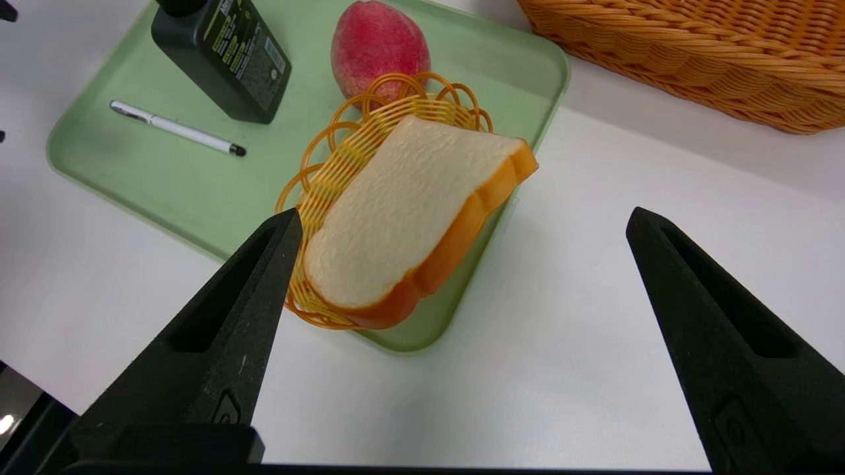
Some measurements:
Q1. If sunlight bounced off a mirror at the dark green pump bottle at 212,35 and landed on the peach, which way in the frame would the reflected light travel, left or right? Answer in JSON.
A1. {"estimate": "right"}

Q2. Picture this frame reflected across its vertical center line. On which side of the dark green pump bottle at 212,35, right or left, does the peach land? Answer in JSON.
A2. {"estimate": "left"}

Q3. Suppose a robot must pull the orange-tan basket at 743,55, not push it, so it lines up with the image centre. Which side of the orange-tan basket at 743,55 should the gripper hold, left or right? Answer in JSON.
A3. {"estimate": "left"}

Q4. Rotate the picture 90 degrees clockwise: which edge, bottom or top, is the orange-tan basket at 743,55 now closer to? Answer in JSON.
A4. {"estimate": "bottom"}

